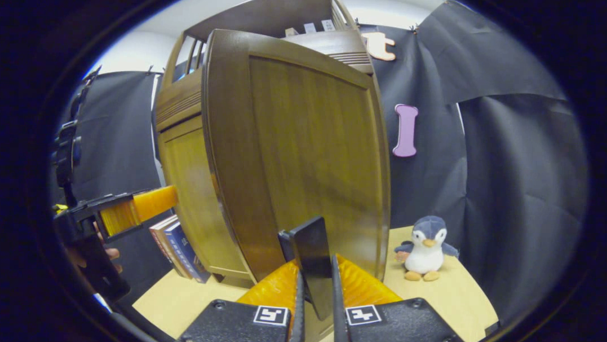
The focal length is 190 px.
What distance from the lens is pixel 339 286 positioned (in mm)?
86

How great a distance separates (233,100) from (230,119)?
0.062 feet

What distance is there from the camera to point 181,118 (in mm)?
349

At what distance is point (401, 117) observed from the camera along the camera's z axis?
2.616 ft

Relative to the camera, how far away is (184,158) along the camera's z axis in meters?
0.374

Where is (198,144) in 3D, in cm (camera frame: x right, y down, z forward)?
(-23.9, -7.3, 36.1)

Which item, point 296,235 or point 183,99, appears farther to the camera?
point 183,99

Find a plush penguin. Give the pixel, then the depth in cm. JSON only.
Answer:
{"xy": [424, 248], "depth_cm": 36.8}

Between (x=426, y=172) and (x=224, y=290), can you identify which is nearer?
(x=224, y=290)

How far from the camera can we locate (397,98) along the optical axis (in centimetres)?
79.0

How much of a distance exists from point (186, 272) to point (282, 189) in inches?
26.90

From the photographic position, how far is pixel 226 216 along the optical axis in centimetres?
13.5

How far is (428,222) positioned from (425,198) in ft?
1.999

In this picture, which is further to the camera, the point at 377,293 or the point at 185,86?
the point at 185,86

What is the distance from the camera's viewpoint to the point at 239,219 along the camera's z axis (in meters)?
0.141

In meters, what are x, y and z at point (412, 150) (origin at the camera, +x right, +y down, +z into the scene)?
(0.568, -0.136, 0.823)

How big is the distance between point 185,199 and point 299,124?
15.63 inches

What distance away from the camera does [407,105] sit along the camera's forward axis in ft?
2.565
